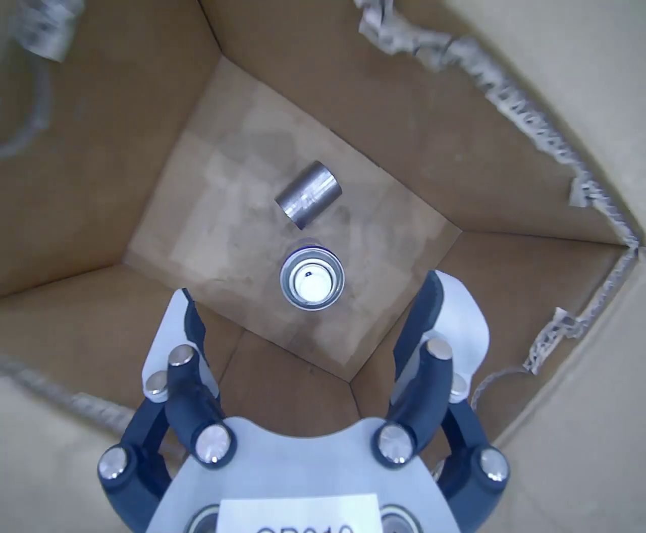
[request] What distance is the spot at pixel (384, 319) from the camera at?
[reply] Around 11.2 inches.
[request] What distance is the spot at pixel (89, 400) from the camera at?
[reply] Around 4.9 inches.
[request] What distance is the spot at pixel (133, 45) from the camera at?
[reply] Around 5.1 inches.
